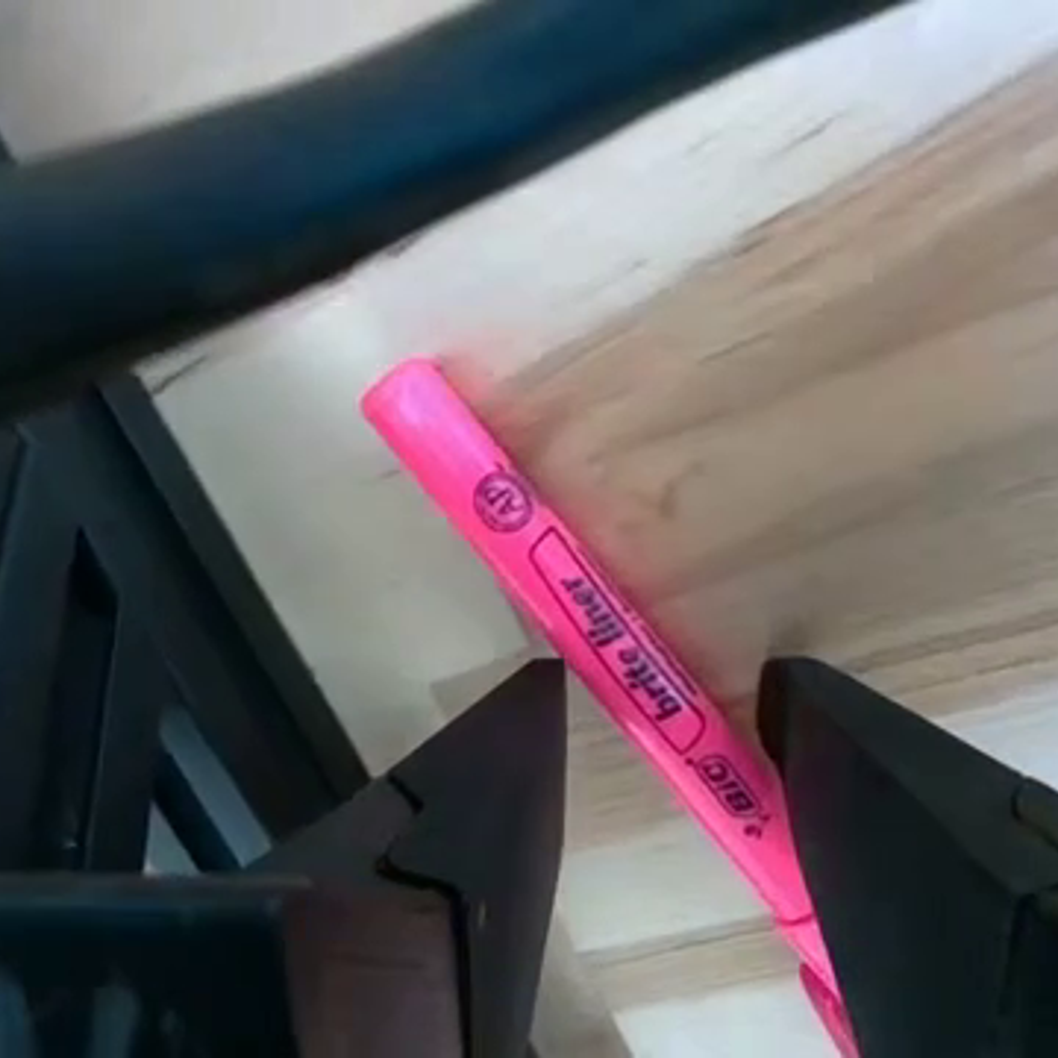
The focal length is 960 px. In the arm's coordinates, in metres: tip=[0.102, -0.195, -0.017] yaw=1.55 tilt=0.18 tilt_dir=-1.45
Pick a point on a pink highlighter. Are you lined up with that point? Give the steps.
Pink highlighter: pixel (574, 603)
Where the gripper would land: (681, 704)
Offset right in the picture ≈ -0.010 m
Offset up in the picture ≈ 0.016 m
Picture right, in the arm's axes = (cos(yaw), sin(yaw)) = (cos(1.55), sin(1.55)) = (0.021, 1.000)
Picture up, in the arm's axes = (-sin(yaw), cos(yaw)) = (-1.000, 0.021)
Move = offset right * picture right + offset up * picture up = -0.010 * (0.021, 1.000) + 0.016 * (-1.000, 0.021) = (-0.016, -0.010) m
Goal = tip + move = (0.102, -0.195) + (-0.016, -0.010) = (0.086, -0.205) m
Distance to move = sqrt((-0.016)^2 + (-0.010)^2) = 0.019 m
Lined up (within 0.02 m)? 0.019 < 0.02, so yes
